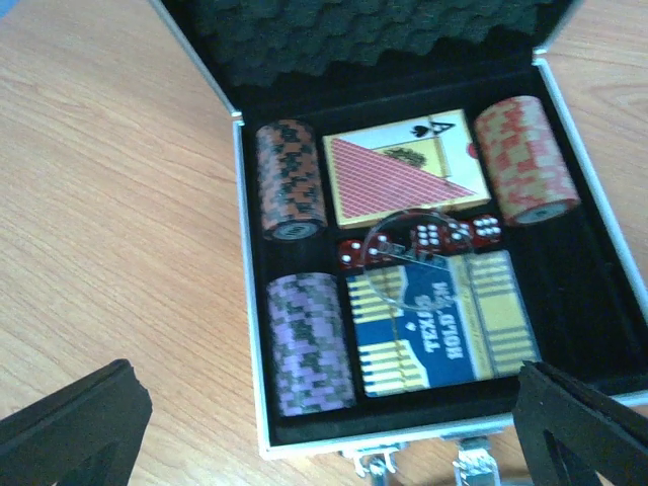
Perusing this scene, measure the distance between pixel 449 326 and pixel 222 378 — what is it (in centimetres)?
13.8

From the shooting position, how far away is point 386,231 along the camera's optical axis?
0.234m

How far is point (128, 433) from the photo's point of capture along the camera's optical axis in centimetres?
8.6

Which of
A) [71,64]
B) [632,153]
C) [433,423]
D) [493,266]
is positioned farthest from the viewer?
[71,64]

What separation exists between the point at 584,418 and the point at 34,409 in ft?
0.314

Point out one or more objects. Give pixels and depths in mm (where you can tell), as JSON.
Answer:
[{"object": "clear dealer disc", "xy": [410, 258]}, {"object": "aluminium case", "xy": [251, 304], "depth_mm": 218}]

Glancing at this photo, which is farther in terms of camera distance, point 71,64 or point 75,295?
point 71,64

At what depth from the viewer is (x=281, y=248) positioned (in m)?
0.244

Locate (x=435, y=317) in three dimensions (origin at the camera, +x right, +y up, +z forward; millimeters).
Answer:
(60, -40, 213)

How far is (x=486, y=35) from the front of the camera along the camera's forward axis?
23.8 cm

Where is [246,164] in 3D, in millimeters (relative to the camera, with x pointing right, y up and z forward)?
(-50, 50, 256)

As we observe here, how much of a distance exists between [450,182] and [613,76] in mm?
160

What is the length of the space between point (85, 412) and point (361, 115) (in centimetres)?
22.4

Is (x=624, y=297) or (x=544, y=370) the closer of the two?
(x=544, y=370)

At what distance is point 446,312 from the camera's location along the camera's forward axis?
0.214m

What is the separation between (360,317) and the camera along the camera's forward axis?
219 millimetres

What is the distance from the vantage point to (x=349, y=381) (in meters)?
0.203

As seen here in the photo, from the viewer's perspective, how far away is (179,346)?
9.88 inches
